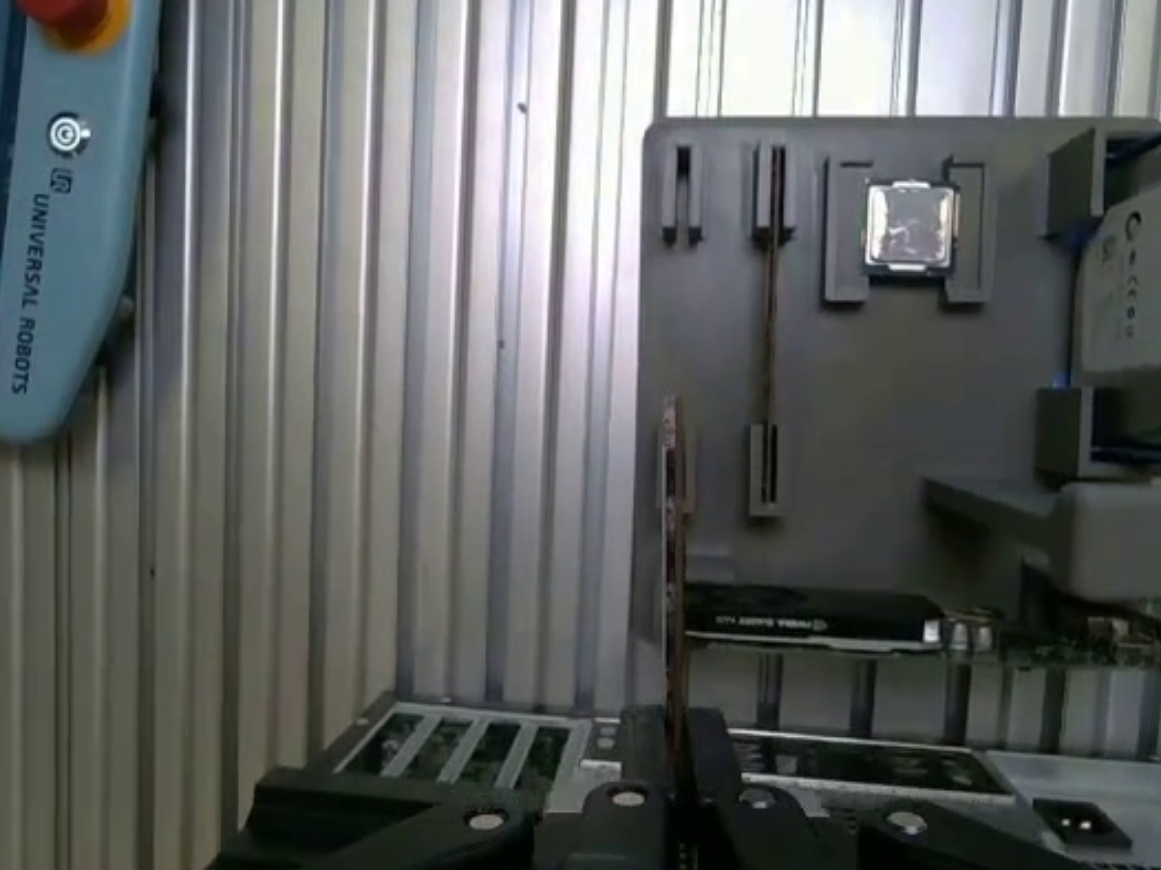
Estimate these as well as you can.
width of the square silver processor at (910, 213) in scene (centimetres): 3.4
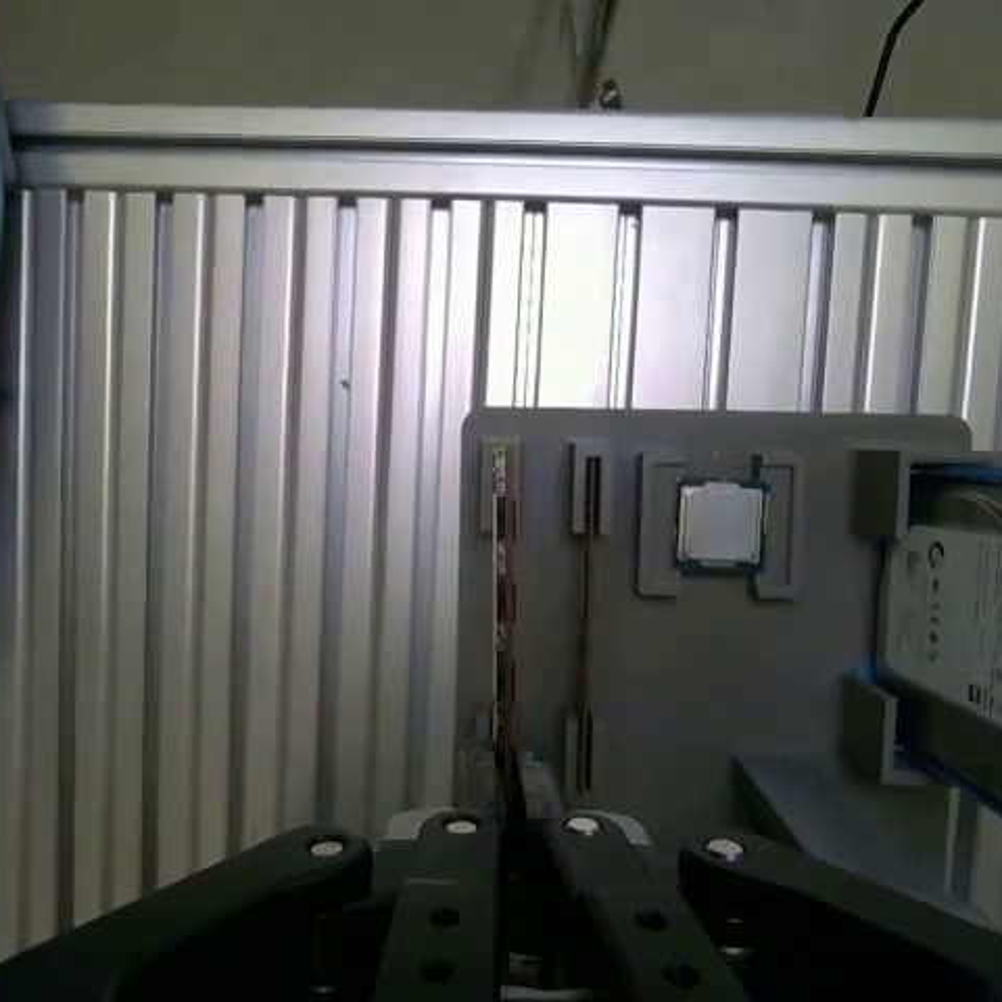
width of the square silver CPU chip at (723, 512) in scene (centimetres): 3.5
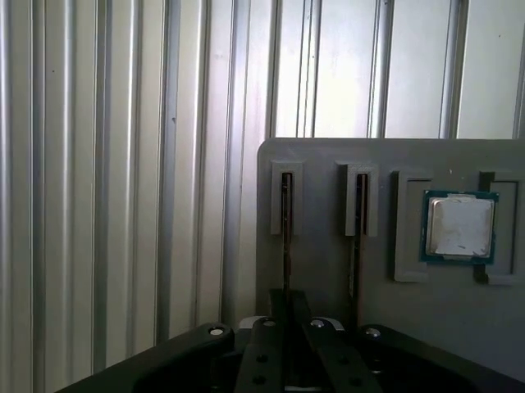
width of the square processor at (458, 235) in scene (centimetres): 3.5
